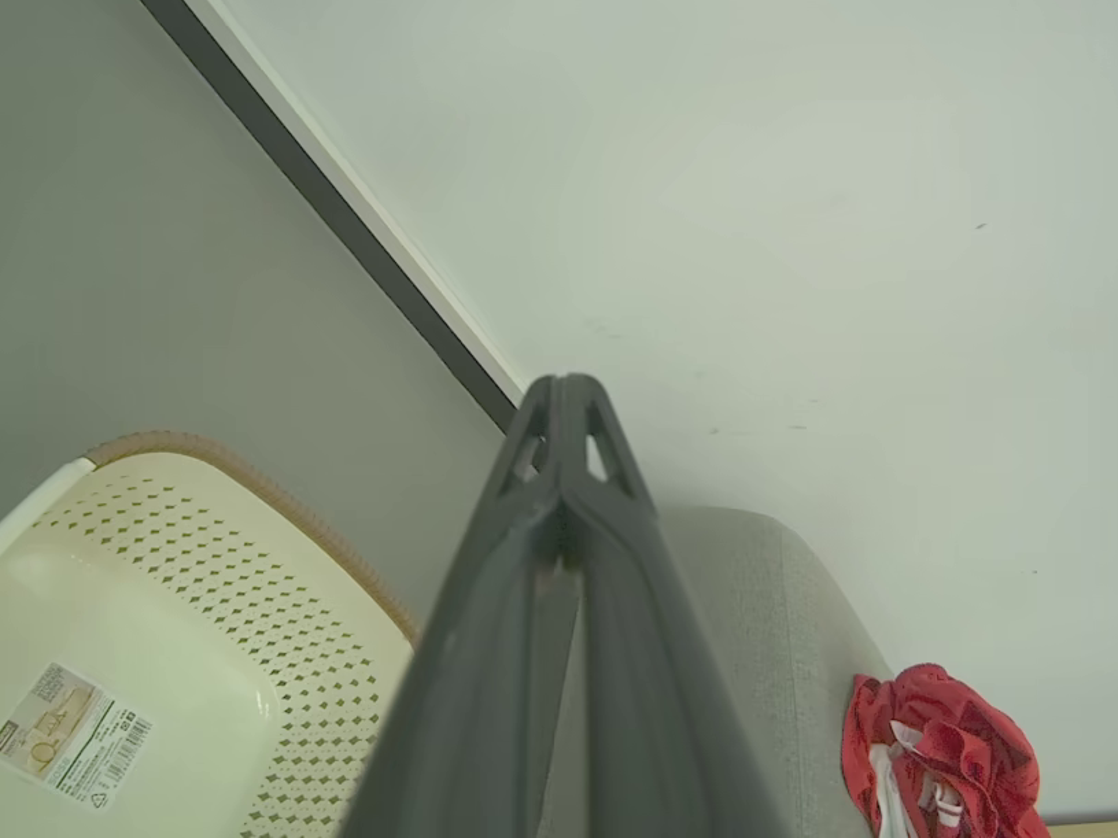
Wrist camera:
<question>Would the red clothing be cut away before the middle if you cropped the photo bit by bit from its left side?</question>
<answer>no</answer>
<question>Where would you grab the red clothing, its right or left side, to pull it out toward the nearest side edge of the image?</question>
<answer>right</answer>
